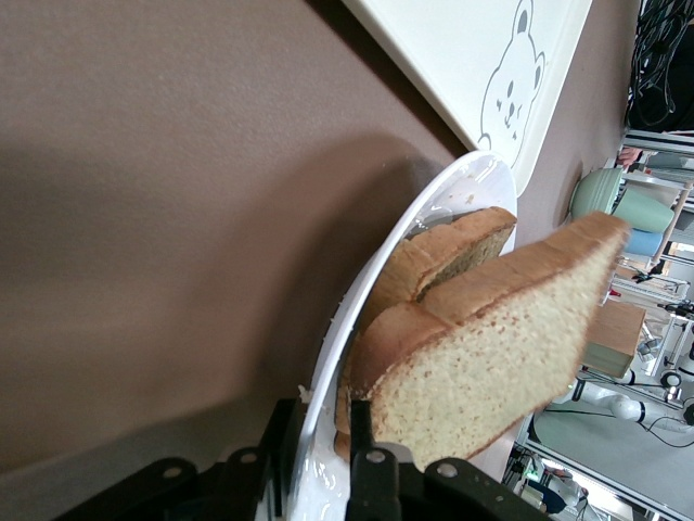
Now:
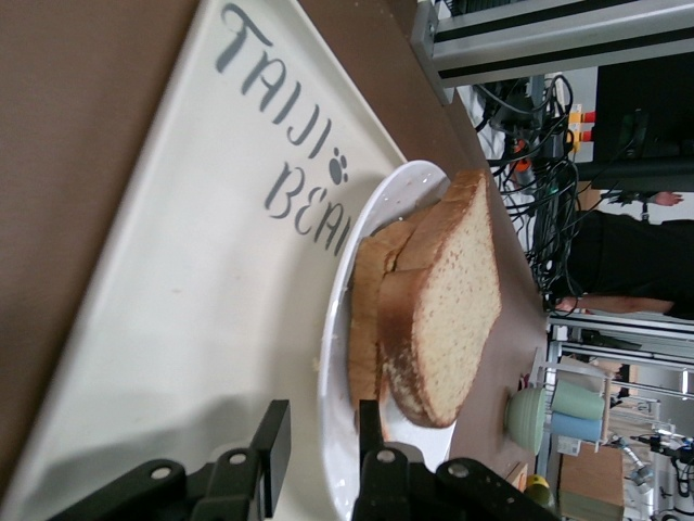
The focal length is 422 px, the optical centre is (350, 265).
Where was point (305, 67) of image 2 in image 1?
out of view
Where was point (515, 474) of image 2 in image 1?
hidden
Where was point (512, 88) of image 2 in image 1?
out of view
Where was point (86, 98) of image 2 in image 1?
out of view
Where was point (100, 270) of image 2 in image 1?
out of view
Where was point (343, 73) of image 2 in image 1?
out of view
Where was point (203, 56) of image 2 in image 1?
out of view
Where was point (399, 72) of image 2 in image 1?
out of view
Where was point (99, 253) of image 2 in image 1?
out of view
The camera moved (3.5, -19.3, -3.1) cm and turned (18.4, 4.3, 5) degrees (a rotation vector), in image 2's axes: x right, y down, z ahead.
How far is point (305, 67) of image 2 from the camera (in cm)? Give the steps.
In image 1: out of view, so can't triangulate
Depth by eye ≈ 20.4 cm
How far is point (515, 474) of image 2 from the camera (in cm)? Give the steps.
In image 1: hidden, so can't triangulate
Depth by eye ≈ 87.0 cm
